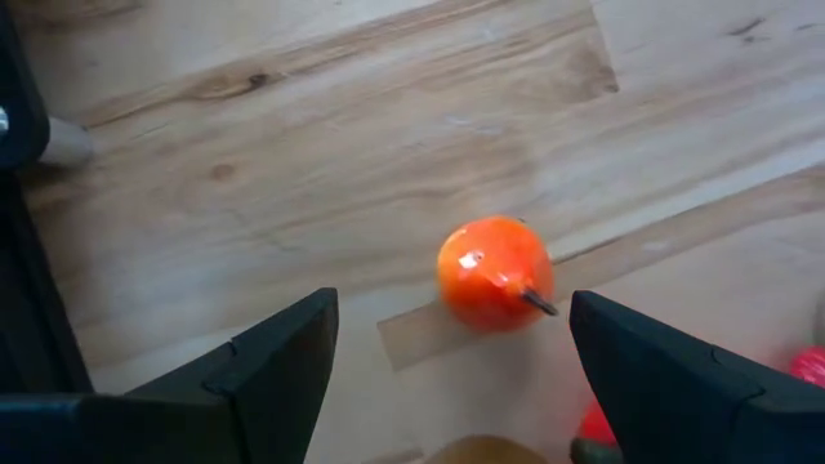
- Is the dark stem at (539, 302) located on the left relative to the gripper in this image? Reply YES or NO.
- NO
